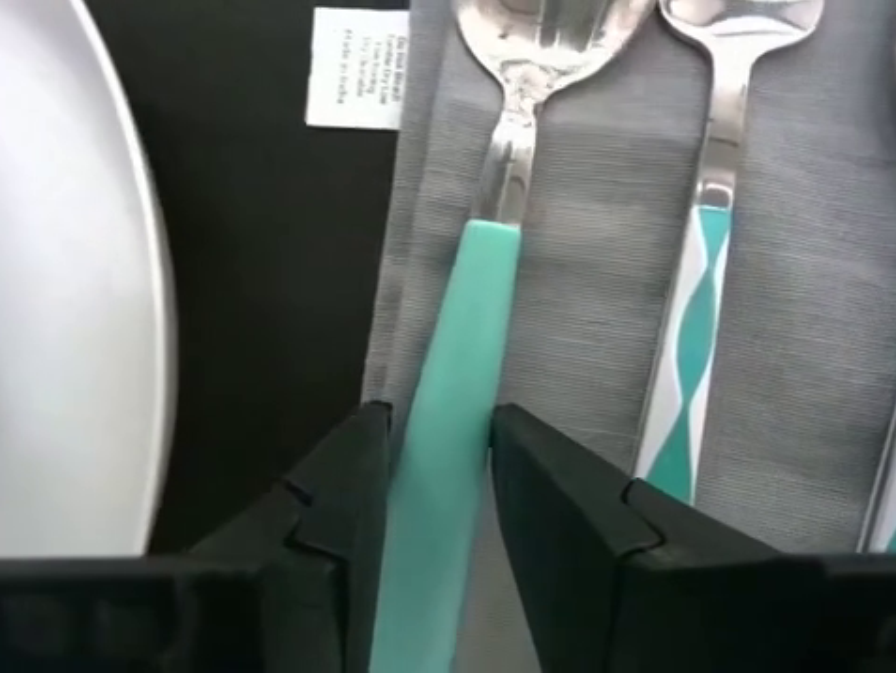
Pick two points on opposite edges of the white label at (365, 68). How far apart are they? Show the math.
Physical size: about 2.1 cm
Opposite edges: (312, 66), (406, 71)
Apparent size = sqrt((406 - 312)^2 + (71 - 66)^2) = 94 px
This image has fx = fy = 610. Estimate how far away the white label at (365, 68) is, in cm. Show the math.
Distance from the camera = focal length * physical size / apparent size = 610 * 2.1 / 94 = 13.6 cm
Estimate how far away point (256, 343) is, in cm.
13.3
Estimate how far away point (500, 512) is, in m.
0.101
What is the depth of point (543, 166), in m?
0.118
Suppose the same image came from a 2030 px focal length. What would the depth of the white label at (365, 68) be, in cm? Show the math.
Distance from the camera = focal length * physical size / apparent size = 2030 * 2.1 / 94 = 45.4 cm
